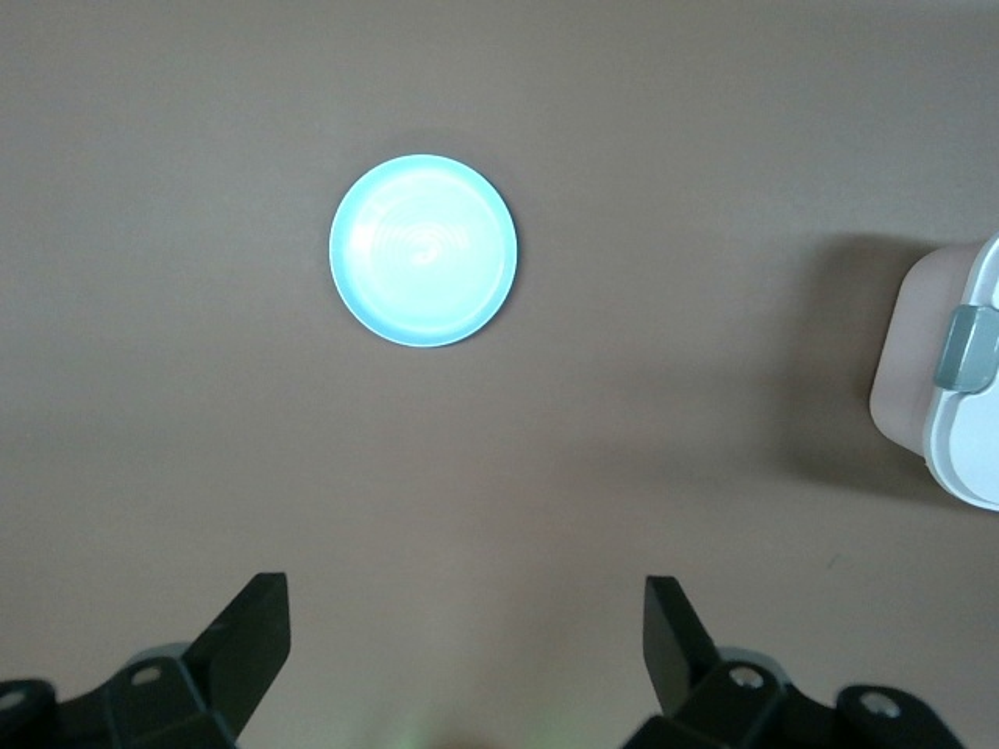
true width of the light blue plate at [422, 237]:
183 millimetres
